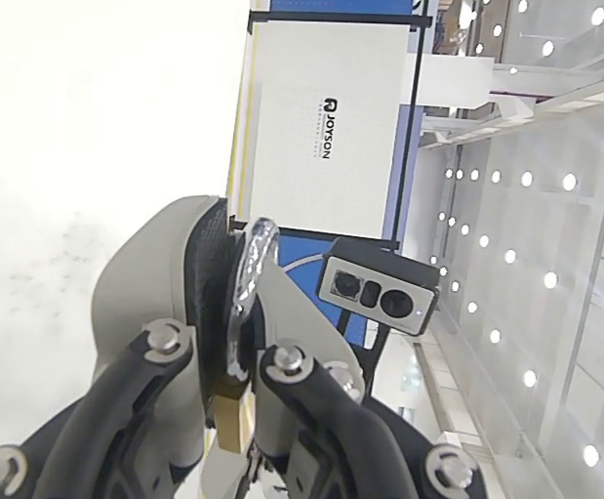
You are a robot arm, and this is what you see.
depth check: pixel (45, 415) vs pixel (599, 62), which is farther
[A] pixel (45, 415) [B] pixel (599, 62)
B
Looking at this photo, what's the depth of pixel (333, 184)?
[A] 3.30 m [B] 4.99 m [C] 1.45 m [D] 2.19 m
A
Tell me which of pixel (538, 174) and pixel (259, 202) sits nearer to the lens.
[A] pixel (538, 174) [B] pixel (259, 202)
B
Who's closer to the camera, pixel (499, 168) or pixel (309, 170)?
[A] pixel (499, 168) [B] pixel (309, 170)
B
